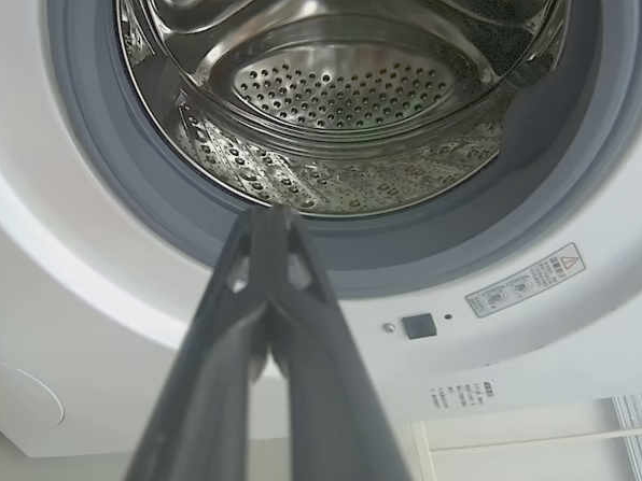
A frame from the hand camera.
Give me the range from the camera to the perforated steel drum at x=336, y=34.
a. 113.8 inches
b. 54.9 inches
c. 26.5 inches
c
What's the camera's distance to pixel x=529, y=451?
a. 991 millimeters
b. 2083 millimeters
b
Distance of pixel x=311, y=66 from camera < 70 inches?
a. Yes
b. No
a
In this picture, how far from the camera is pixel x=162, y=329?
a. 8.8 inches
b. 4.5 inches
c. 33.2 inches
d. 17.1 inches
d
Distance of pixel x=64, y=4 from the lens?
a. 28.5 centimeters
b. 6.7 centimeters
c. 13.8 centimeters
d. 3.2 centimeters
a
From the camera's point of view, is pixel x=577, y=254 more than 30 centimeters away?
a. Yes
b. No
a
